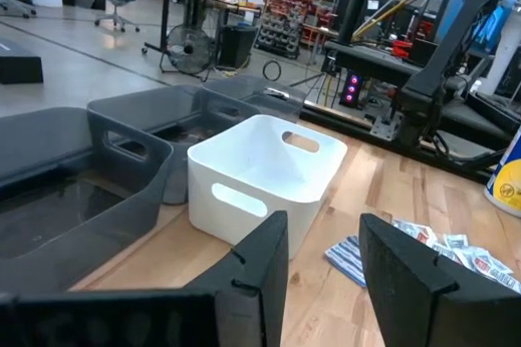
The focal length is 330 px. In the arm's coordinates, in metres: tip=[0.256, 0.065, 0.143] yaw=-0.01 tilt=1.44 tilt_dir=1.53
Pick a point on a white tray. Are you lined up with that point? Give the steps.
White tray: pixel (234, 201)
Spot straight below the gripper: below the image
Offset right in the image ≈ -0.047 m
Offset up in the image ≈ 0.209 m
Image right, in the arm's axes = (cos(yaw), sin(yaw)) = (cos(-0.01), sin(-0.01)) = (1.000, -0.010)
Image up, in the arm's axes = (-sin(yaw), cos(yaw)) = (0.010, 1.000)
Move = offset right * image right + offset up * image up = -0.047 * (1.000, -0.010) + 0.209 * (0.010, 1.000) = (-0.045, 0.209) m
New position = tip + move = (0.256, 0.065) + (-0.045, 0.209) = (0.211, 0.274) m
Distance to move = sqrt((-0.045)^2 + 0.209^2) = 0.214 m
Lined up (within 0.02 m)? 0.214 >= 0.02, so no
